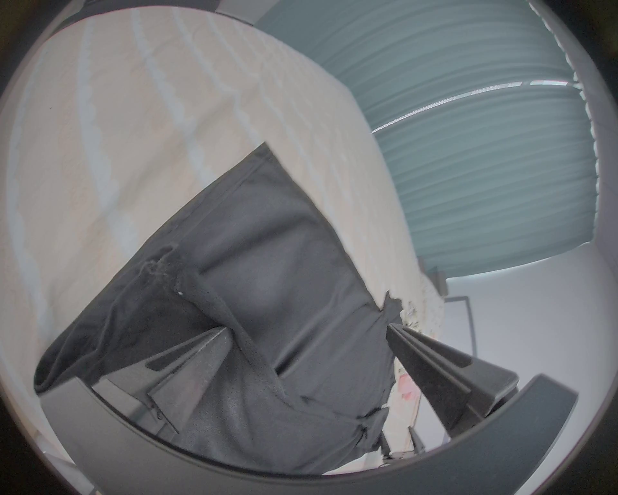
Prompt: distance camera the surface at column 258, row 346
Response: Around 12.7 cm.

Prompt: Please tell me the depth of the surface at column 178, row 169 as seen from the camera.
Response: 10.2 cm or so.

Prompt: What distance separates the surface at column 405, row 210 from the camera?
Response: About 149.9 cm.

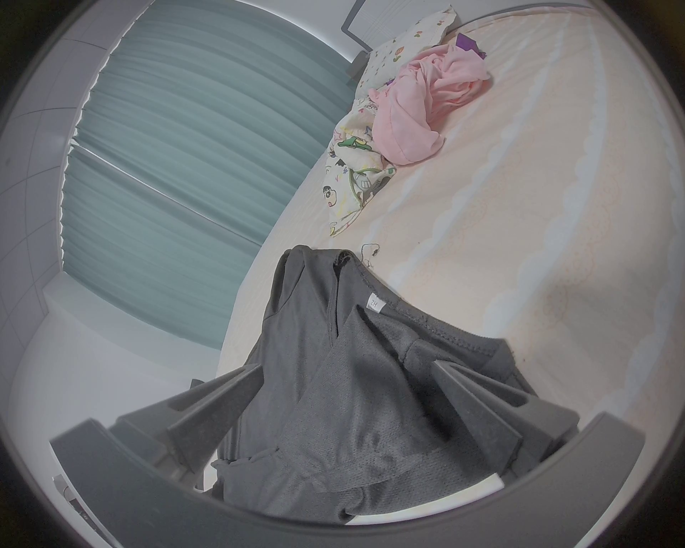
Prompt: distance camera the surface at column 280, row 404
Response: Around 19.5 cm.

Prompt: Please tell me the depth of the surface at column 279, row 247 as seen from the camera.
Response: 62.9 cm or so.

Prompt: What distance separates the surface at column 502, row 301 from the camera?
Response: About 8.1 cm.

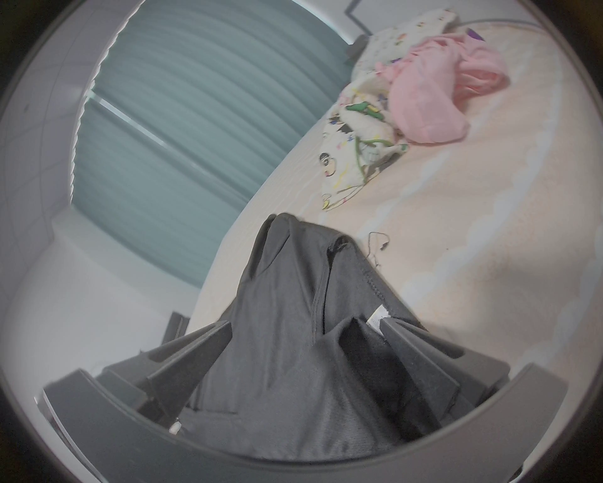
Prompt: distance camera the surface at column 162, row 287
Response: Around 169.0 cm.

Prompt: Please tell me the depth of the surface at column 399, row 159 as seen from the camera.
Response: 16.1 cm or so.

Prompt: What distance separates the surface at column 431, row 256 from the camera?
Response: About 9.1 cm.

